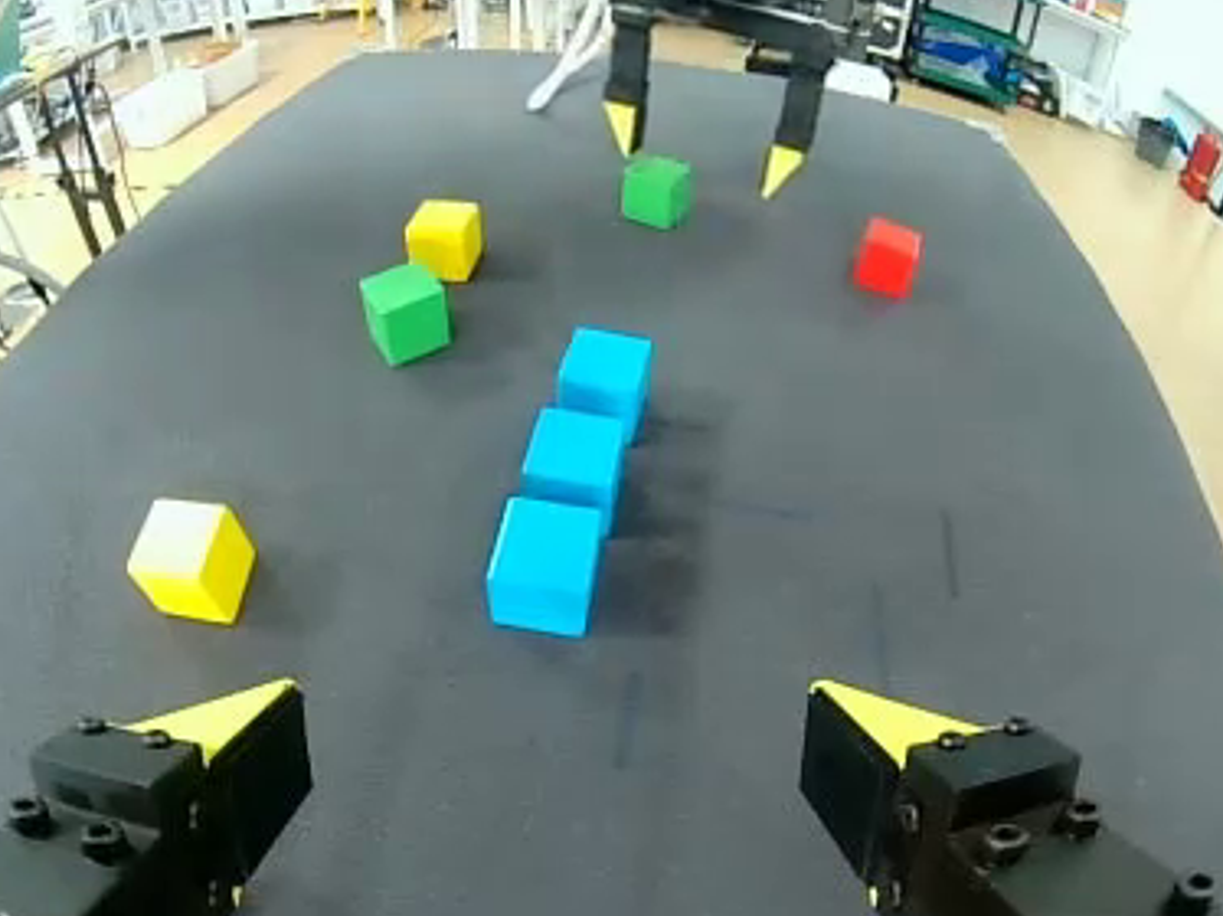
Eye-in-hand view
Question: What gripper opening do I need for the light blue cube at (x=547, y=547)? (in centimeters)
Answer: 3 centimeters

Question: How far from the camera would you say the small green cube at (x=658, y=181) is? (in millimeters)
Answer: 361 millimeters

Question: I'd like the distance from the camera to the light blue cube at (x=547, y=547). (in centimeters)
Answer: 20 centimeters

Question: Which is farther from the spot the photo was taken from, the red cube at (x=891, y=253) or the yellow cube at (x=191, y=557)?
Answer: The red cube

